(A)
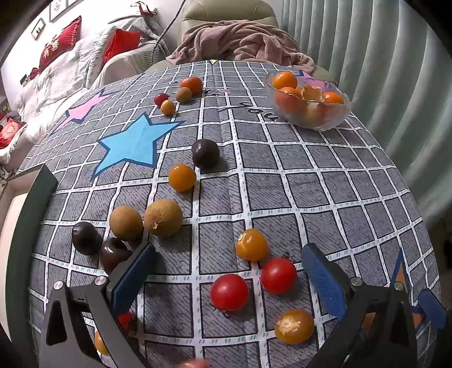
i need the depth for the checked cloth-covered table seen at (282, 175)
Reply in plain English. Approximately 0.152 m.
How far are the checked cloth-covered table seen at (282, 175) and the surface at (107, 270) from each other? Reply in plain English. Best guess: 0.158 m.
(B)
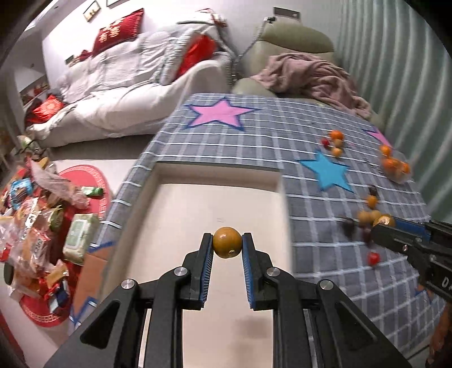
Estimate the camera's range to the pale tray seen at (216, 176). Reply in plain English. About 0.276 m.
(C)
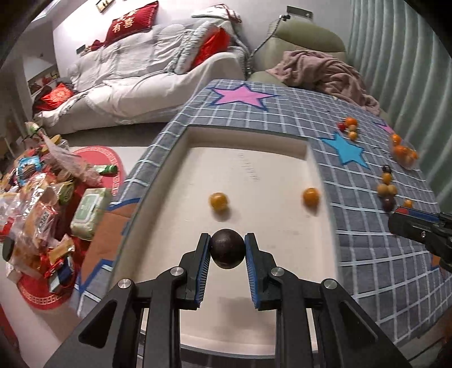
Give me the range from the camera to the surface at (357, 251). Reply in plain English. Estimated at 0.167 m.
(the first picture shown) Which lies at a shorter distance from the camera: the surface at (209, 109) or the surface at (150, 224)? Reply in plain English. Should be the surface at (150, 224).
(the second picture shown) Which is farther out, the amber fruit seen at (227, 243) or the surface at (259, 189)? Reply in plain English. The surface at (259, 189) lies farther out.
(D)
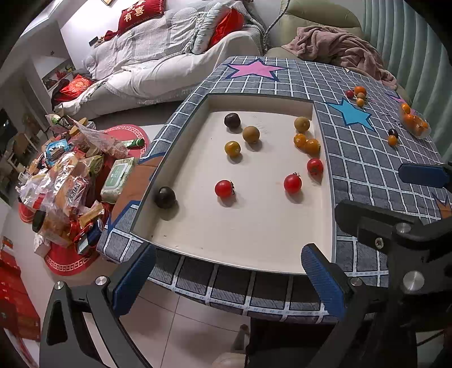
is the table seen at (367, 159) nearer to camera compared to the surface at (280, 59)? yes
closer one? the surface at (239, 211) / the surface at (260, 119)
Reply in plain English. The surface at (239, 211) is nearer the lens.
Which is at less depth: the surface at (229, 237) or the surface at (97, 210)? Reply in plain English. The surface at (229, 237) is in front.
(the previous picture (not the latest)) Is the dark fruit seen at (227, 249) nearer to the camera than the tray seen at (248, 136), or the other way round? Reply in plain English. The dark fruit is closer to the camera.
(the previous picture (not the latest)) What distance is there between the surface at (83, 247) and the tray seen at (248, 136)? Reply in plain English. Around 0.472 m.
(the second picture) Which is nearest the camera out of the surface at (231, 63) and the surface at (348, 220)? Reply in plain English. The surface at (348, 220) is the nearer one.
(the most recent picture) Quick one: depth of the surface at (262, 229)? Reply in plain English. Estimated at 0.183 m.
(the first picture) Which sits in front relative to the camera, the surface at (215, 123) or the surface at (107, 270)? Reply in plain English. Pretty sure it's the surface at (107, 270).
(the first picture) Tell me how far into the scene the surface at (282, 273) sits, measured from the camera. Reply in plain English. 0.086 m, roughly.
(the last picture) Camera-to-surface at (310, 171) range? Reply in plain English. About 0.205 m from the camera.
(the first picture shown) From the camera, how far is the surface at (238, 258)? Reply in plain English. The camera is 0.109 m from the surface at (238, 258).
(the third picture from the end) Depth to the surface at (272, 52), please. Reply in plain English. Roughly 0.964 m.
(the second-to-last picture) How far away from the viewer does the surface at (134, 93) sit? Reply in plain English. 0.931 m from the camera.
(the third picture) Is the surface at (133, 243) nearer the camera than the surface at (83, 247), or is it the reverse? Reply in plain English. It looks like the surface at (133, 243) is nearer.
